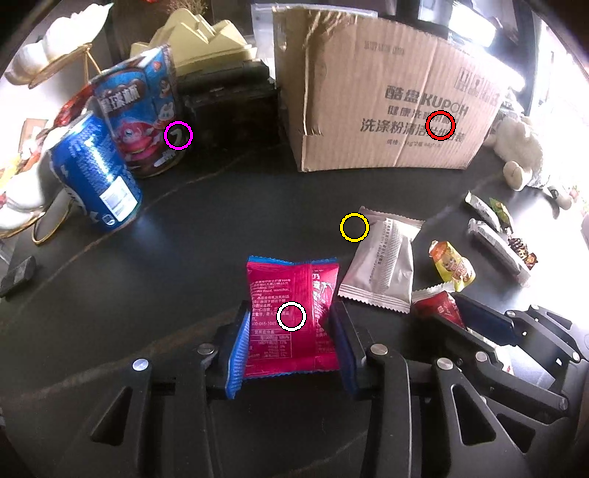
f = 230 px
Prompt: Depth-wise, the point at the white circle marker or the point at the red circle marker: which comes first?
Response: the point at the white circle marker

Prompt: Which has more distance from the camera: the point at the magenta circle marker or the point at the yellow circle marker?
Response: the point at the magenta circle marker

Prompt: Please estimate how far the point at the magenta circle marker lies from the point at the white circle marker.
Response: roughly 22.7 centimeters

